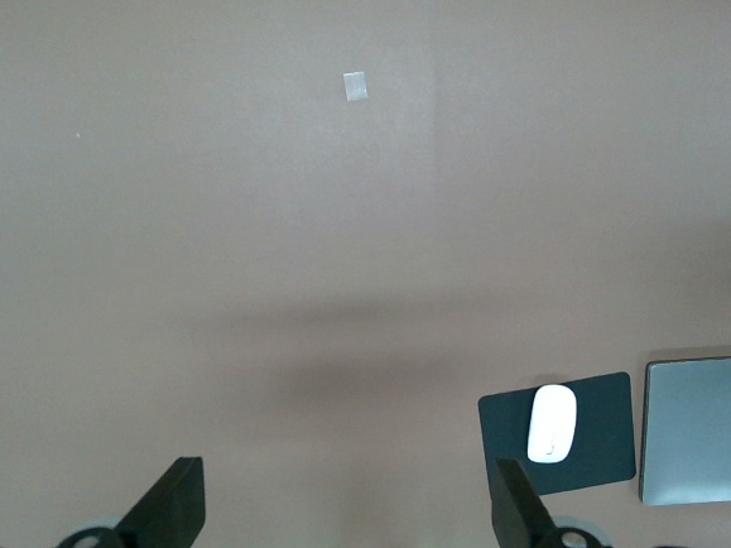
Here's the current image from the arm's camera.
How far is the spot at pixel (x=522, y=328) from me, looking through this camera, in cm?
approx. 62.5 cm
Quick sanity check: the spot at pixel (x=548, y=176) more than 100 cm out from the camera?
no
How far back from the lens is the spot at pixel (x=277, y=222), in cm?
approx. 60.1 cm
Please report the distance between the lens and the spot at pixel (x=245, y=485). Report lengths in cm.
approx. 66.3 cm
